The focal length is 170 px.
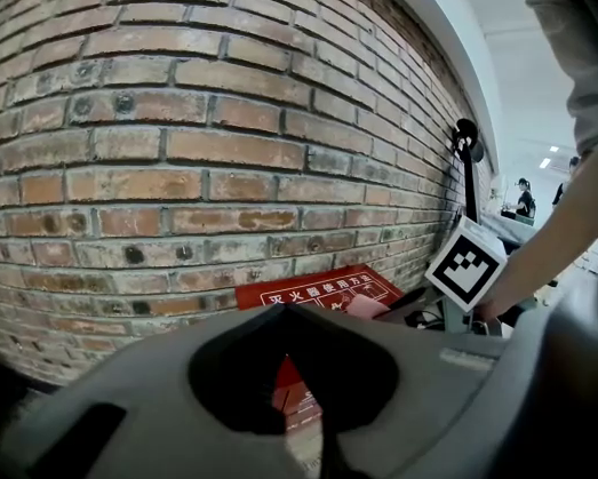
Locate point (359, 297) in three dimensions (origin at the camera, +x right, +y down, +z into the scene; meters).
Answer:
(0.103, 0.099, 0.283)

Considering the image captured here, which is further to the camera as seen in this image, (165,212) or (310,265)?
(310,265)

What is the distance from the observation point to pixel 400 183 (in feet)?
1.600

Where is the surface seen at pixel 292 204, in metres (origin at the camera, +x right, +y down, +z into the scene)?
(-0.013, -0.069, 0.328)

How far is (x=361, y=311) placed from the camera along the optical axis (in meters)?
0.269

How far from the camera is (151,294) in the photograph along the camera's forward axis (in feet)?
0.823

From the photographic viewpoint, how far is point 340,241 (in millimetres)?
433

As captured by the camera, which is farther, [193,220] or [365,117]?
[365,117]

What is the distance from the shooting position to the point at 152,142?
17.4 centimetres

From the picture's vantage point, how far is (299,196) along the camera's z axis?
0.329m

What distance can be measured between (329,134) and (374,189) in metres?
0.199

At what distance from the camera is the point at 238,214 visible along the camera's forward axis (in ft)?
0.928

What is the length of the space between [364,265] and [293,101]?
43.3 cm

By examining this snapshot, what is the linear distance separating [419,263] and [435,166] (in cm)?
46.7

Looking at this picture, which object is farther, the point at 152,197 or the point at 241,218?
the point at 241,218

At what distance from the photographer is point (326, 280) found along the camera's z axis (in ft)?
1.257

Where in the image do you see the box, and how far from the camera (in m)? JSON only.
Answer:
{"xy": [313, 292], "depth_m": 0.342}

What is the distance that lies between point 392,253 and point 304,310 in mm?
604
